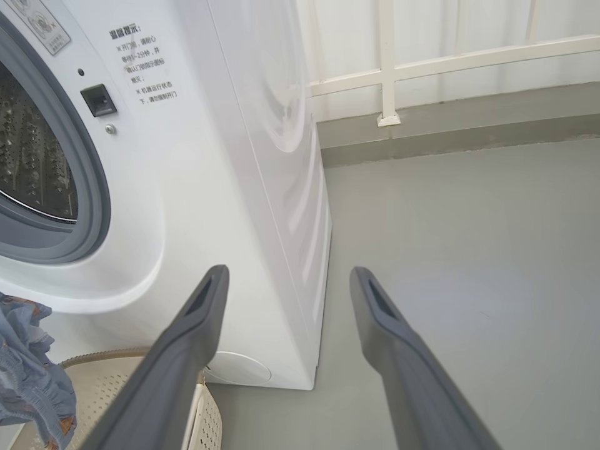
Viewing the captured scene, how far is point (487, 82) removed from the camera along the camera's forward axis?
1.005m

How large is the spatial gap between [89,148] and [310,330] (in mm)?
350

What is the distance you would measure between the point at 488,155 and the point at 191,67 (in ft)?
2.999

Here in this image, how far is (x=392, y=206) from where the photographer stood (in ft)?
2.561

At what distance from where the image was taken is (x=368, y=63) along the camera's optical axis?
0.922m

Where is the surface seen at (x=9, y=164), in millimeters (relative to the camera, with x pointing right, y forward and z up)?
(-430, 419, 90)

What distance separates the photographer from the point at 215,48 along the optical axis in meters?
0.206

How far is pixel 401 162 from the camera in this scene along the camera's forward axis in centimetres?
94.5

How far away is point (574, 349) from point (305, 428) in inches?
15.30

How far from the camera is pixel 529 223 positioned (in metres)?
0.647

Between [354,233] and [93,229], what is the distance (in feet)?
1.780

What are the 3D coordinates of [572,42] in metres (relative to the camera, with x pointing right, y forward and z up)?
(0.715, 0.813, 0.479)

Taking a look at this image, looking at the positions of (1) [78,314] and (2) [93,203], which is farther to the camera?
(1) [78,314]

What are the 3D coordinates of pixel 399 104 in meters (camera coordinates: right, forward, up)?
(0.339, 1.074, 0.411)

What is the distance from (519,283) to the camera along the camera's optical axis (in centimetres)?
53.9

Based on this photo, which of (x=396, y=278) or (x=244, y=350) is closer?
(x=244, y=350)

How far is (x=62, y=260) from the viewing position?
1.154ft

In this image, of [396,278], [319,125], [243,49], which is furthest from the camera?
[319,125]

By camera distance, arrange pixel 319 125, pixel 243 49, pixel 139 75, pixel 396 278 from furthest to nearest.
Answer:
pixel 319 125, pixel 396 278, pixel 243 49, pixel 139 75

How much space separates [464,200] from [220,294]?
77.9 centimetres

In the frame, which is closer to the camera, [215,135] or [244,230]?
[215,135]

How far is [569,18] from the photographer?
0.791 m

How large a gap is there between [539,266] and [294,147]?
0.486 m
